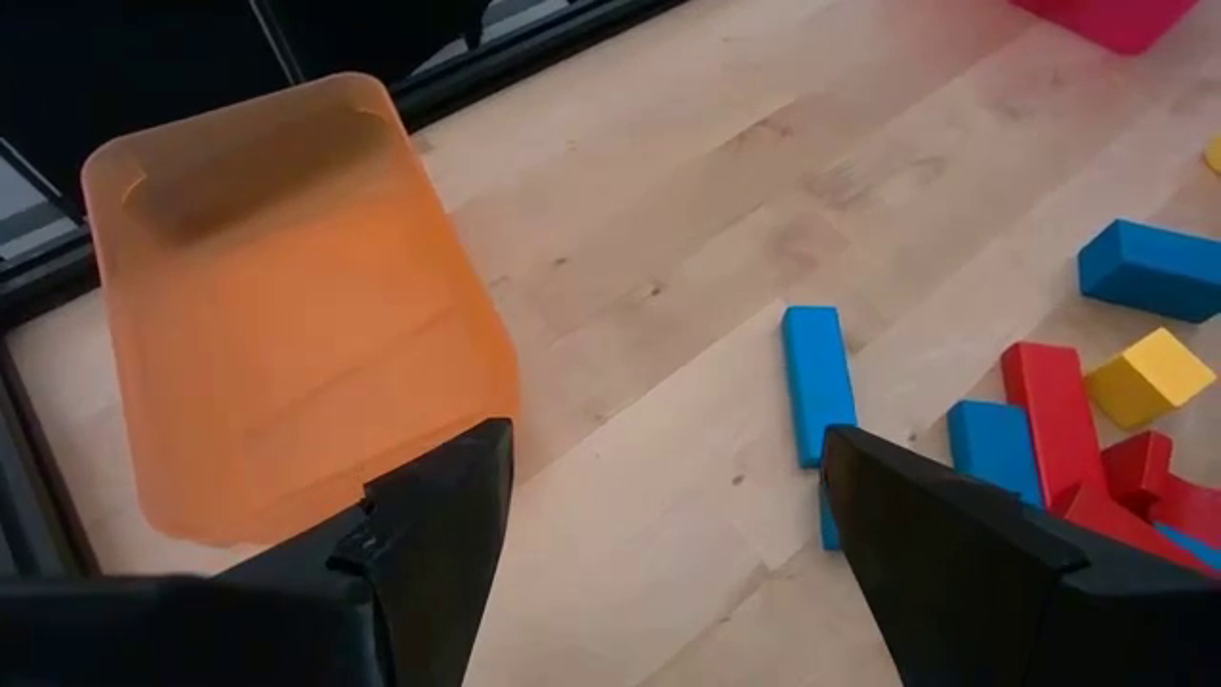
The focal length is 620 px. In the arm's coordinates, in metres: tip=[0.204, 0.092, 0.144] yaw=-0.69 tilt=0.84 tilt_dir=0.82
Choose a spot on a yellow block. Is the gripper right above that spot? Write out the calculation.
Yellow block: pixel (1155, 374)
Going straight down, the gripper lands at: (616, 582)
Gap right in the image ≈ 0.237 m
Gap up in the image ≈ 0.082 m
Image right, in the arm's axes = (cos(yaw), sin(yaw)) = (cos(-0.69), sin(-0.69)) = (0.771, -0.637)
Image up, in the arm's axes = (-sin(yaw), cos(yaw)) = (0.637, 0.771)
Move = gap right × image right + gap up × image up = 0.237 × (0.771, -0.637) + 0.082 × (0.637, 0.771) = (0.235, -0.088) m
Target = tip + move = (0.204, 0.092) + (0.235, -0.088) = (0.439, 0.004) m
Length of the move = √(0.235² + (-0.088)²) = 0.251 m
Lined up (within 0.02 m)? 0.251 ≥ 0.02, so no
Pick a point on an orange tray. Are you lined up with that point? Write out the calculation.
Orange tray: pixel (315, 350)
Going straight down, the gripper lands at: (616, 582)
Gap right in the image ≈ -0.142 m
Gap up in the image ≈ 0.102 m
Image right, in the arm's axes = (cos(yaw), sin(yaw)) = (cos(-0.69), sin(-0.69)) = (0.771, -0.637)
Image up, in the arm's axes = (-sin(yaw), cos(yaw)) = (0.637, 0.771)
Move = gap right × image right + gap up × image up = -0.142 × (0.771, -0.637) + 0.102 × (0.637, 0.771) = (-0.045, 0.169) m
Target = tip + move = (0.204, 0.092) + (-0.045, 0.169) = (0.159, 0.261) m
Length of the move = √((-0.045)² + 0.169²) = 0.175 m
Lined up (within 0.02 m)? 0.175 ≥ 0.02, so no
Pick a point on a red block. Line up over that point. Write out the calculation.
Red block: pixel (1044, 384)
Going straight down, the gripper lands at: (616, 582)
Gap right in the image ≈ 0.196 m
Gap up in the image ≈ 0.084 m
Image right, in the arm's axes = (cos(yaw), sin(yaw)) = (cos(-0.69), sin(-0.69)) = (0.771, -0.637)
Image up, in the arm's axes = (-sin(yaw), cos(yaw)) = (0.637, 0.771)
Move = gap right × image right + gap up × image up = 0.196 × (0.771, -0.637) + 0.084 × (0.637, 0.771) = (0.205, -0.060) m
Target = tip + move = (0.204, 0.092) + (0.205, -0.060) = (0.409, 0.032) m
Length of the move = √(0.205² + (-0.060)²) = 0.214 m
Lined up already (within 0.02 m)? 0.214 ≥ 0.02, so no
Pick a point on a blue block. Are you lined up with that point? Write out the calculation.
Blue block: pixel (1147, 266)
Going straight down, the gripper lands at: (616, 582)
Gap right in the image ≈ 0.257 m
Gap up in the image ≈ 0.141 m
Image right, in the arm's axes = (cos(yaw), sin(yaw)) = (cos(-0.69), sin(-0.69)) = (0.771, -0.637)
Image up, in the arm's axes = (-sin(yaw), cos(yaw)) = (0.637, 0.771)
Move = gap right × image right + gap up × image up = 0.257 × (0.771, -0.637) + 0.141 × (0.637, 0.771) = (0.288, -0.055) m
Target = tip + move = (0.204, 0.092) + (0.288, -0.055) = (0.492, 0.037) m
Length of the move = √(0.288² + (-0.055)²) = 0.293 m
Lined up (within 0.02 m)? 0.293 ≥ 0.02, so no
